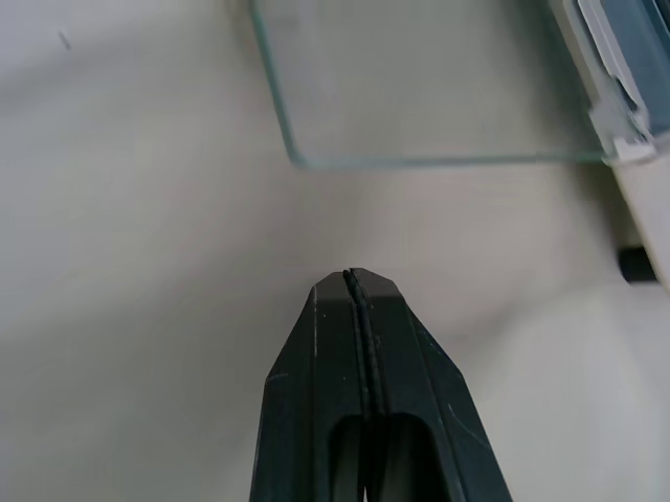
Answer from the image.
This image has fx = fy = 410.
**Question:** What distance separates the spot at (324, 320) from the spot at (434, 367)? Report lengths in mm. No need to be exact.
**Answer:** 19 millimeters

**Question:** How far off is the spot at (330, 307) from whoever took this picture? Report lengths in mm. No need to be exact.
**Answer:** 73 millimeters

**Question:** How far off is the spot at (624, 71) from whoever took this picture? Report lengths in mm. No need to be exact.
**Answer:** 129 millimeters

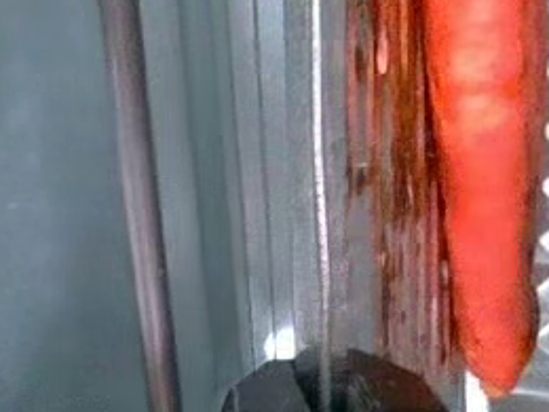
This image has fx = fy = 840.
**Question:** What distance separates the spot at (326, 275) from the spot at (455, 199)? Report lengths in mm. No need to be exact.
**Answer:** 68 millimeters

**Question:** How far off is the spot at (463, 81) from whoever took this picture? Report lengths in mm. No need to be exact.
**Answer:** 137 millimeters

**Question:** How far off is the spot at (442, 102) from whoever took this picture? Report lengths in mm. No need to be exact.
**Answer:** 142 millimeters

